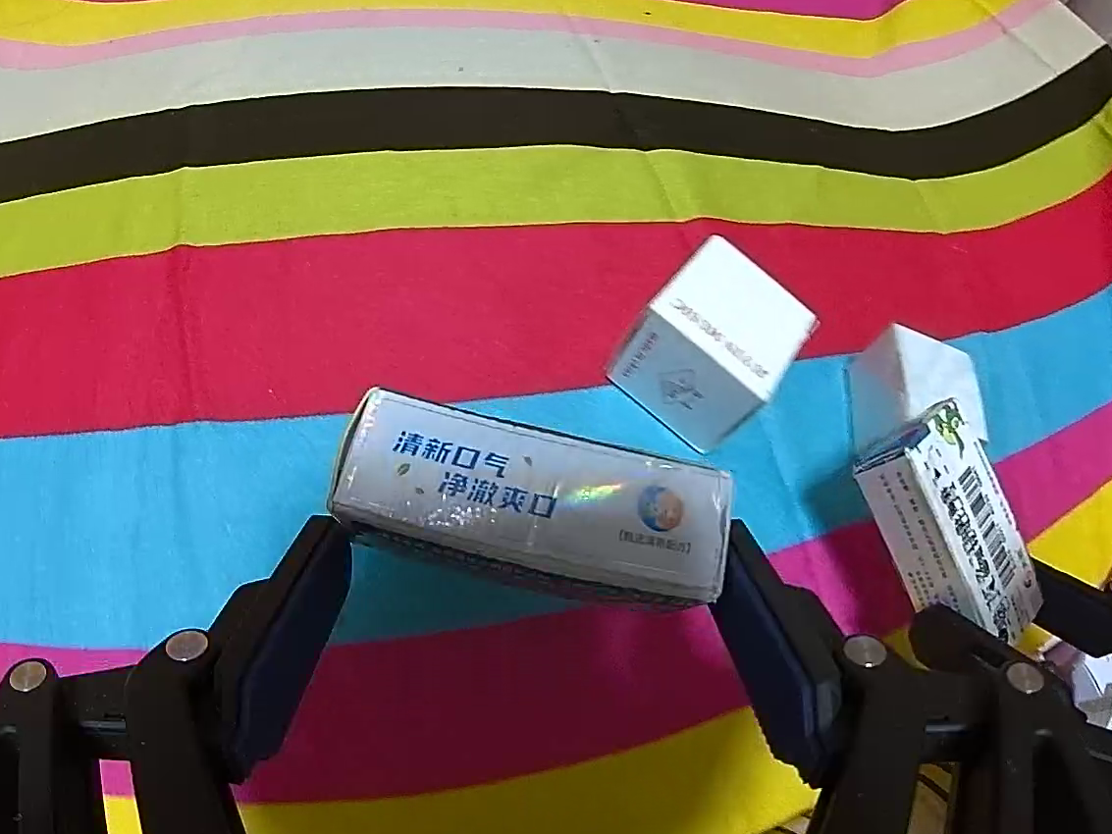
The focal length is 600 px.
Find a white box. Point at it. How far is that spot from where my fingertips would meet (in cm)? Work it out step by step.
Where the fingertips would meet: pixel (523, 517), depth ≈ 13.1 cm
White box: pixel (711, 346), depth ≈ 15.5 cm
Forward = object depth − fingertip depth = 15.5 − 13.1 = 2.4 cm
Right of the fingertips ≈ 5.0 cm
Down from the fingertips ≈ -3.8 cm
Total distance = √(forward² + right² + down²) = √(2.4² + 5.0² + (-3.8)²) = 6.7 cm
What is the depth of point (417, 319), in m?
0.190
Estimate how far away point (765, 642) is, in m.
0.082
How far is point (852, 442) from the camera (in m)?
0.199
